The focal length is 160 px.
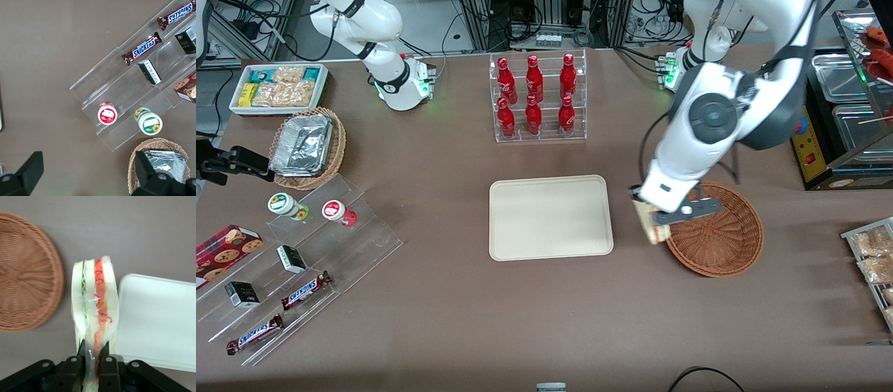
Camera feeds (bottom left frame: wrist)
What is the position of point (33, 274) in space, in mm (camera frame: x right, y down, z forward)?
(-172, -52, 434)

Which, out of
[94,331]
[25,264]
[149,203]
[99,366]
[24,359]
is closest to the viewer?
[99,366]

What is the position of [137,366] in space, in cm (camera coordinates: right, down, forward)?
(2.7, 4.8, 10.4)

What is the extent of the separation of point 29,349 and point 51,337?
0.084 meters

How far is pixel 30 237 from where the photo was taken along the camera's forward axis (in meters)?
0.413

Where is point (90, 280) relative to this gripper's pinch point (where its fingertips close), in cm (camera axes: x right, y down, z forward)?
(-0.7, -7.0, 1.3)

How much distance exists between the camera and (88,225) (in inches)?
16.21

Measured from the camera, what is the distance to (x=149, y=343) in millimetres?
462

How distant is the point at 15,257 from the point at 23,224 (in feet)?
0.327

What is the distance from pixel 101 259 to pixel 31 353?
43.7 centimetres

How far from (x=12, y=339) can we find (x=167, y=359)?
0.479 meters

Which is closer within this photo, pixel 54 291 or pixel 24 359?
pixel 54 291

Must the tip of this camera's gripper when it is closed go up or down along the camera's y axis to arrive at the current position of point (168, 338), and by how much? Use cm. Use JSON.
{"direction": "down", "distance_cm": 7.8}

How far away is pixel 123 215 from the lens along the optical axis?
400 millimetres

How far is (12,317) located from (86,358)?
0.396 m

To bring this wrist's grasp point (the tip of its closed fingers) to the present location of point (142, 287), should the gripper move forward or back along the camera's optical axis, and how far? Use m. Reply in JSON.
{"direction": "forward", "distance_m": 0.267}

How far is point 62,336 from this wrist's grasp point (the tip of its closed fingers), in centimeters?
34.3

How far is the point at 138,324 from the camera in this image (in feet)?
1.486

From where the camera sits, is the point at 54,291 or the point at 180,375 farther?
the point at 180,375

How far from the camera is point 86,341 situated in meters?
0.145

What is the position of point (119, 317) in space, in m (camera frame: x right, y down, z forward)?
(0.063, 0.067, 0.453)

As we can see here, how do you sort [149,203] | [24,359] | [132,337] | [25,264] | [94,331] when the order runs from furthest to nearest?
[24,359], [132,337], [25,264], [149,203], [94,331]

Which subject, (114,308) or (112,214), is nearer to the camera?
(114,308)

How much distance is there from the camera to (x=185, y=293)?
1.391 feet

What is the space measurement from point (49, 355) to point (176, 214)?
1.766ft

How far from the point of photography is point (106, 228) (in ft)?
1.345

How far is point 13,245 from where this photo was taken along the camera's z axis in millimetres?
424
